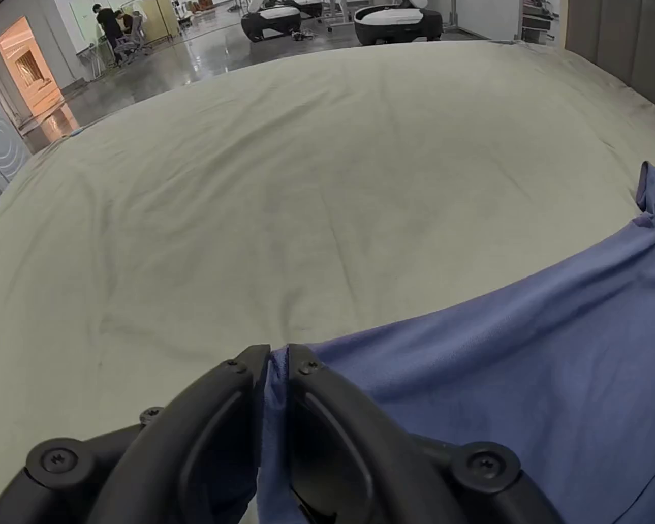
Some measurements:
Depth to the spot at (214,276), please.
The camera is 229 mm from the spot at (214,276).
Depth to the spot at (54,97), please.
The camera is 3779 mm from the spot at (54,97).
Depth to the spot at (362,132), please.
The camera is 341 mm from the spot at (362,132).
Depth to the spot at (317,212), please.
The camera is 263 mm from the spot at (317,212).
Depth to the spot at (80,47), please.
The camera is 3325 mm from the spot at (80,47).
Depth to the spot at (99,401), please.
The camera is 163 mm from the spot at (99,401).
